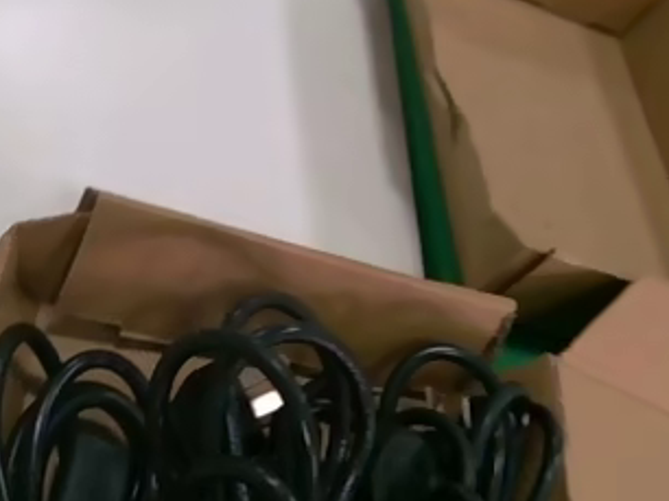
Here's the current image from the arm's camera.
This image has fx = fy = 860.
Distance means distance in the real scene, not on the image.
point-to-point distance the point at x=228, y=90–the point at x=519, y=438 - 206mm.
depth of the point at x=390, y=184 - 432mm.
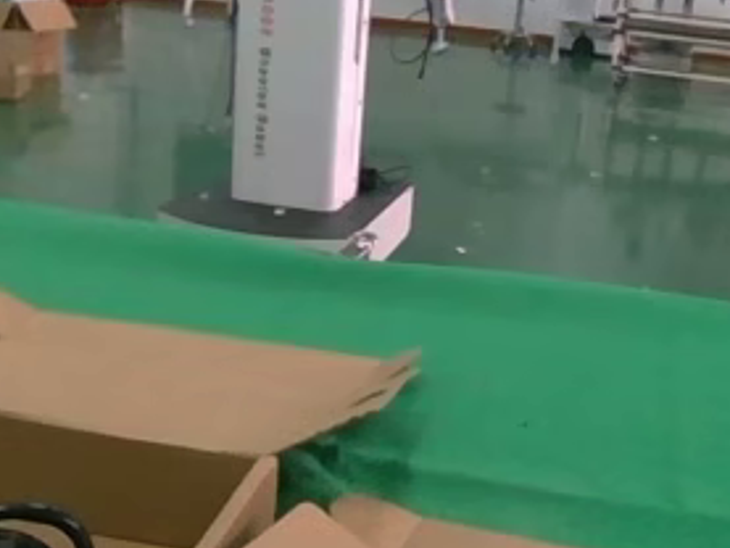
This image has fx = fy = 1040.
point-to-point distance the point at x=30, y=162–the point at x=528, y=546 - 3871mm.
depth of the point at x=54, y=407 - 522mm.
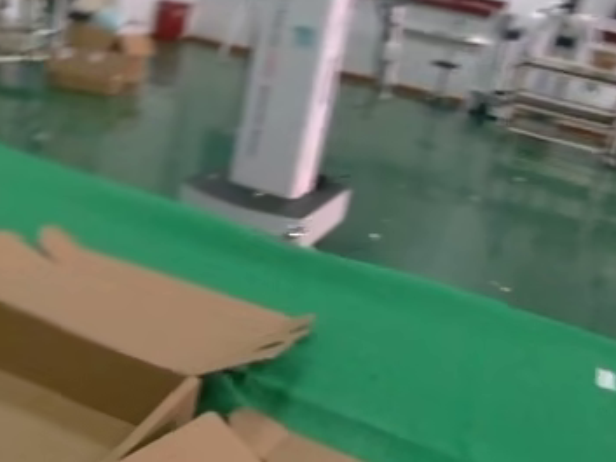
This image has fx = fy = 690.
point-to-point distance the point at x=323, y=229–the point at x=308, y=37 - 766mm.
depth of the point at x=308, y=37 - 2492mm.
